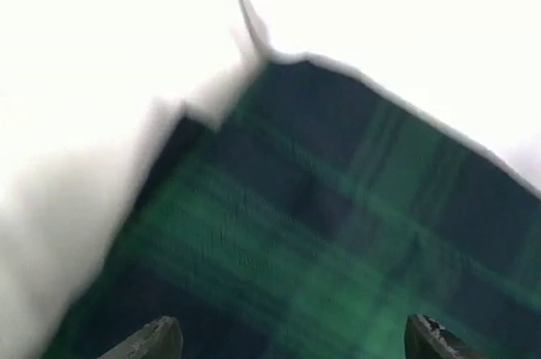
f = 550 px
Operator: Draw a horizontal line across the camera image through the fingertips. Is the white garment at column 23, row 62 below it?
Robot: No
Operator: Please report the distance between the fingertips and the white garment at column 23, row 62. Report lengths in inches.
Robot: Approximately 5.6 in
